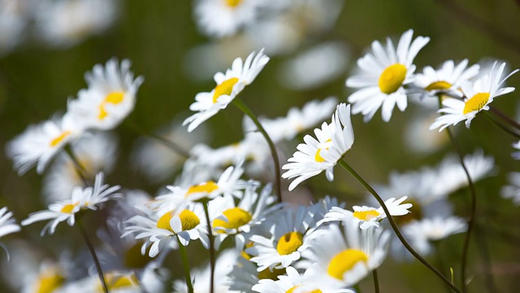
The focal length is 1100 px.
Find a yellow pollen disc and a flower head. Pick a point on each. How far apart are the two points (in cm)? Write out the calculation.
Yellow pollen disc: pixel (345, 262), depth: about 45.2 cm
Flower head: pixel (322, 148), depth: about 47.0 cm
Offset in the image plane: about 4.8 cm
Depth offset = 47.0 - 45.2 = 1.8 cm
Distance = sqrt(offset in the image plane^2 + depth offset^2) = sqrt(4.8^2 + 1.8^2) = 5.1 cm
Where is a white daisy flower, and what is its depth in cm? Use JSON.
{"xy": [74, 205], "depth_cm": 52.5}
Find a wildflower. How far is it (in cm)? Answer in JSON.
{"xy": [385, 76], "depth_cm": 54.3}
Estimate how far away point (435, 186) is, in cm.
63.9
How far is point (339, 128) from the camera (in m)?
0.464
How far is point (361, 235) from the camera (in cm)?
46.2
